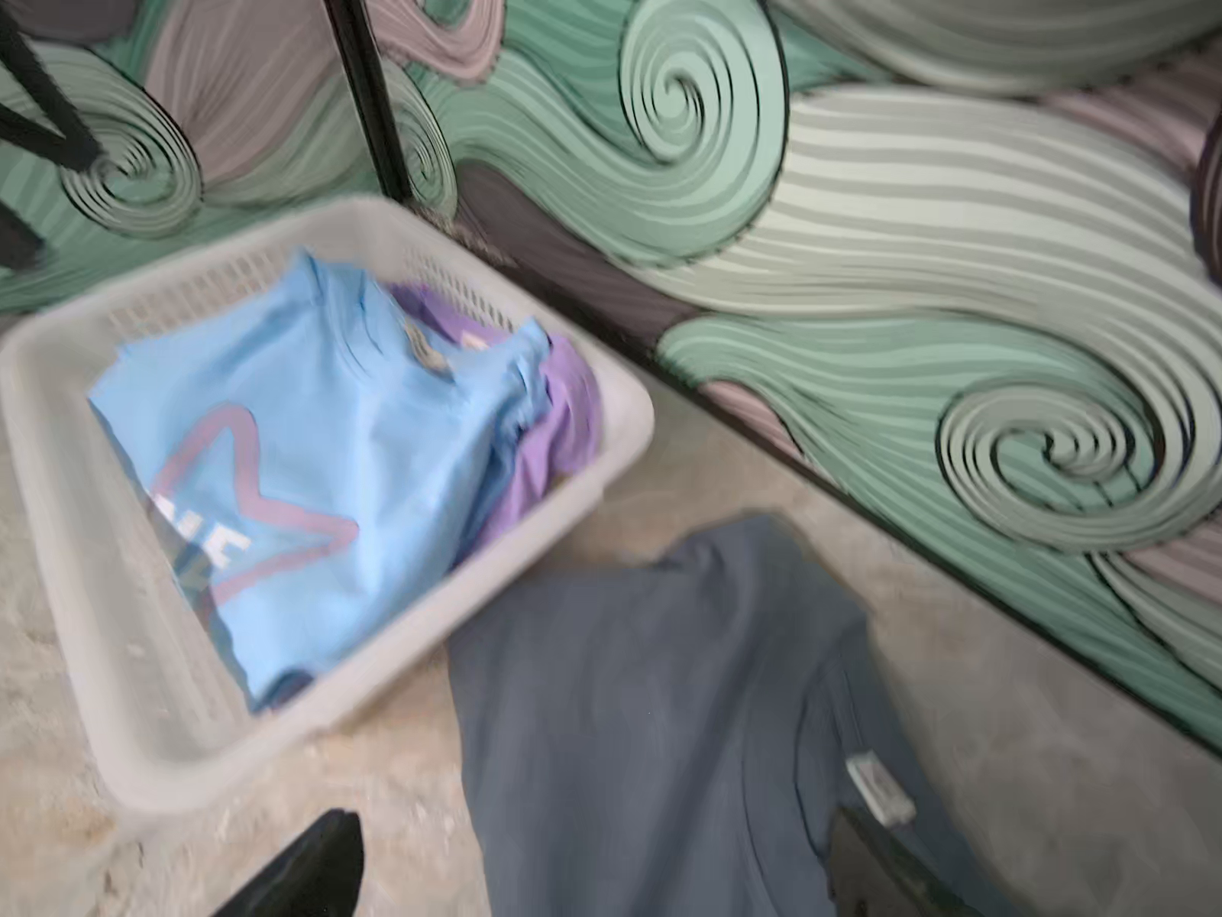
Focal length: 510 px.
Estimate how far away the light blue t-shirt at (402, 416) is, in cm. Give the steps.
Real size ≈ 23.8 cm
Edges: (178, 533), (547, 341)
Apparent size = √((547 - 178)² + (533 - 341)²) = 416 px
Depth = focal length · real size / apparent size = 510 · 23.8 / 416 = 29.2 cm
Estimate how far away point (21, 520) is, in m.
0.341
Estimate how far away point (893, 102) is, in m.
0.266
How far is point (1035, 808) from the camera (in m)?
0.252
